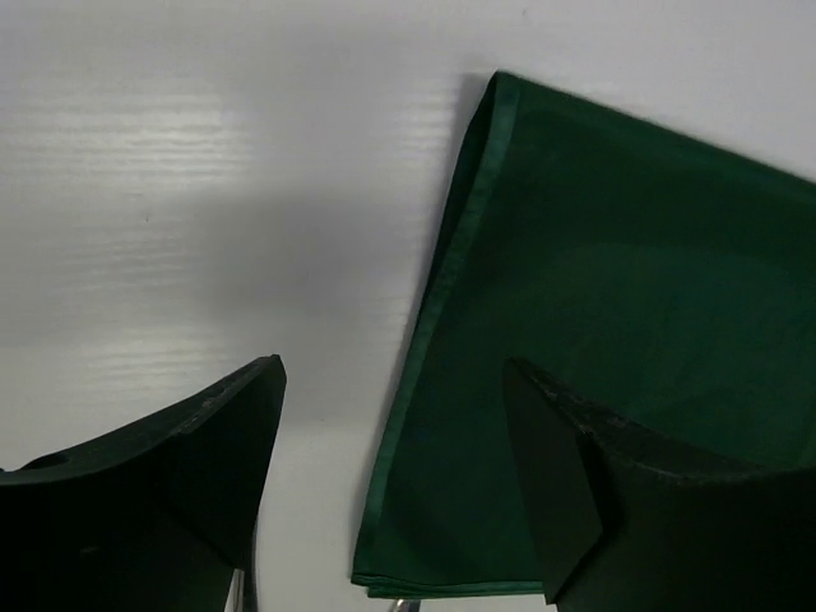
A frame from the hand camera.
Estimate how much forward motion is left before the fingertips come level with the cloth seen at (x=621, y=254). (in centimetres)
That'd be 7.1 centimeters.
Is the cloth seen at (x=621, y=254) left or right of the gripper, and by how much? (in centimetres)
My estimate is 9.6 centimeters to the right.
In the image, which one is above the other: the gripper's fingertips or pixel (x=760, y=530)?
The gripper's fingertips appear above pixel (x=760, y=530) in the image.
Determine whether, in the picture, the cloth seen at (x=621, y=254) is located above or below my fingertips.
In the picture, the cloth seen at (x=621, y=254) is above the fingertips.
